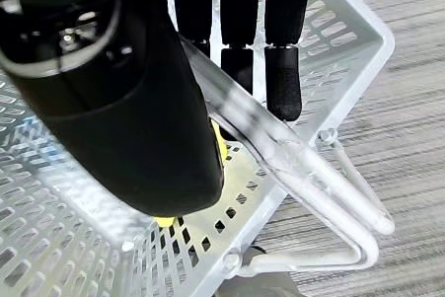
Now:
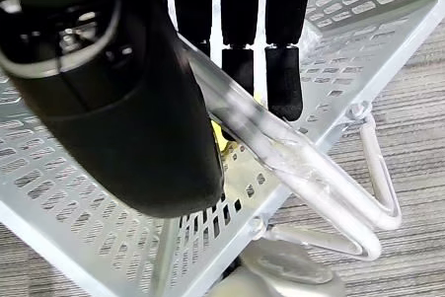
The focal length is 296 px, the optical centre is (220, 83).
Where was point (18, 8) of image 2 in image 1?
on the gripper
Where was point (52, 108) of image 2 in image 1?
on the gripper
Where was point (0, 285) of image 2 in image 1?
out of view
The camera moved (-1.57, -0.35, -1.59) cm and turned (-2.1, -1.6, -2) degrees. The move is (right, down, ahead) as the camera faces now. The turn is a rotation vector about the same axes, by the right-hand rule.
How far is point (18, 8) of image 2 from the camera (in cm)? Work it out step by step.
Same point in image 1: it moves with the camera, so can't triangulate
Estimated depth ~ 5.9 cm
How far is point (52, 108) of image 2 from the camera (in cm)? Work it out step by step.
Same point in image 1: it moves with the camera, so can't triangulate
Estimated depth ~ 6.2 cm
